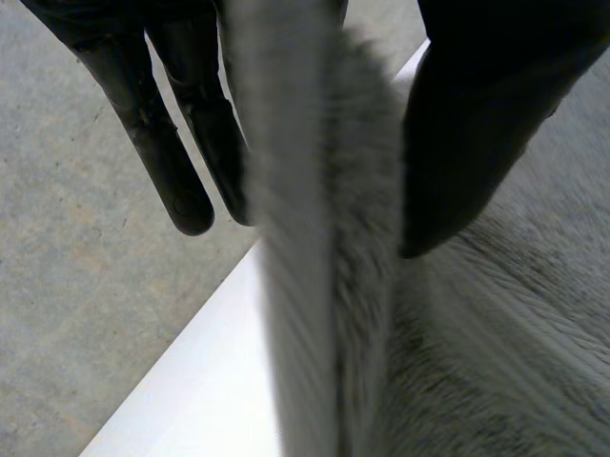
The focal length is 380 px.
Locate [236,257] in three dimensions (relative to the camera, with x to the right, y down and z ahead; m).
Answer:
(-0.099, 0.037, 0.539)

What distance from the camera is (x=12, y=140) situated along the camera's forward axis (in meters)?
0.416

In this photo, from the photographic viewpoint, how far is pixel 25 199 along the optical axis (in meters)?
0.424

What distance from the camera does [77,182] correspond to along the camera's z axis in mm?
446

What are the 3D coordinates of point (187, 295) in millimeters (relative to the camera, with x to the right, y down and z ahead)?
(-162, 88, 511)

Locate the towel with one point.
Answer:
[324, 287]

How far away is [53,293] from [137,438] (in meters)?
0.198

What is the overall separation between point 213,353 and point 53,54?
0.388 meters

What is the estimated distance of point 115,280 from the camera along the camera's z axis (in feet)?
1.545

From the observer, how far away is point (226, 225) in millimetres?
531

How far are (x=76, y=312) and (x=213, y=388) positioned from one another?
0.224 m

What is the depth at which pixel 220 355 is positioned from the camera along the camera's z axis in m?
0.384

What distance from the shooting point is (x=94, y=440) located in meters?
0.459

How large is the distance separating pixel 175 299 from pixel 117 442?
0.569ft

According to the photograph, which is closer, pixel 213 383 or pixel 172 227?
pixel 213 383

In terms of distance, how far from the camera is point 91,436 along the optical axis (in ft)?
1.536

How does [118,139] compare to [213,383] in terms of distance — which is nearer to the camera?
[213,383]
